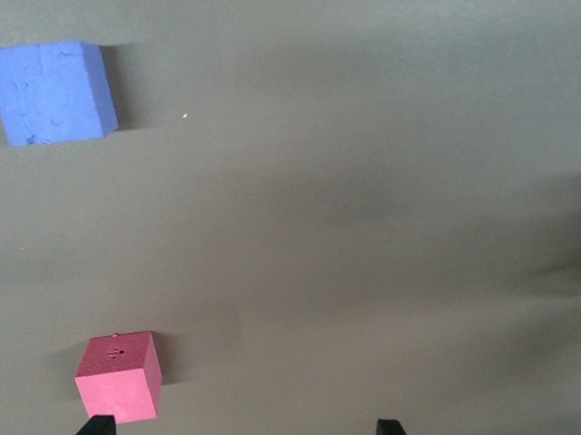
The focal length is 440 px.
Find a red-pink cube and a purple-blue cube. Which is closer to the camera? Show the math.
Red-pink cube: pixel (119, 374), depth ≈ 38.4 cm
Purple-blue cube: pixel (49, 91), depth ≈ 28.2 cm
Compare the depths: 28.2 < 38.4
Closer: purple-blue cube
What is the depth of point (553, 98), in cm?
38.9
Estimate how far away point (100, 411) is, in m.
0.399
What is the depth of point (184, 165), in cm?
37.1
